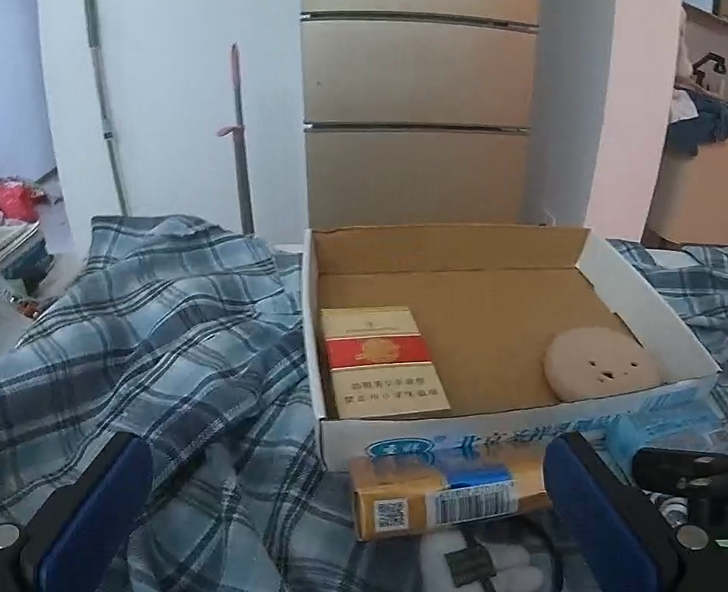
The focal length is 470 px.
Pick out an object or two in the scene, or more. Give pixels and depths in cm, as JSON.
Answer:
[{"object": "vanity cabinet", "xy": [726, 200], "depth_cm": 118.9}, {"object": "gold three-door refrigerator", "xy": [417, 12], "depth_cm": 84.1}]

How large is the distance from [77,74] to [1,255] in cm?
130.7

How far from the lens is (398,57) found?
892mm

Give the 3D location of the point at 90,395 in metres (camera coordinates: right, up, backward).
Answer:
(-0.146, -0.053, -0.218)

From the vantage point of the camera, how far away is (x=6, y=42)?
206.0 centimetres

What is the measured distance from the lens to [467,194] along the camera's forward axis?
106.5 cm

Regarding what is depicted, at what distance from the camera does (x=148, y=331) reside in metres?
0.266

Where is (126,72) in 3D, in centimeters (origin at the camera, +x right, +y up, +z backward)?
(-76.1, 72.7, -125.9)

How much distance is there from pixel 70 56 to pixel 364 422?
1628mm

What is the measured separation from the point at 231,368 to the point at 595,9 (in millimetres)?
1301

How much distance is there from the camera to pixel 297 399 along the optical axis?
251mm

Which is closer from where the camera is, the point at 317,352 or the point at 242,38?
the point at 317,352

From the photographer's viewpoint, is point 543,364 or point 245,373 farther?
point 543,364

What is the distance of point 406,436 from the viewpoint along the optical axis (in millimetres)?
197

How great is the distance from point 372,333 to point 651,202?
130.1 centimetres

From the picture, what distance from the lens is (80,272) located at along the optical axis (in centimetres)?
36.1

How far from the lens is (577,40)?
1.106m

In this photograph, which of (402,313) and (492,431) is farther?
(402,313)
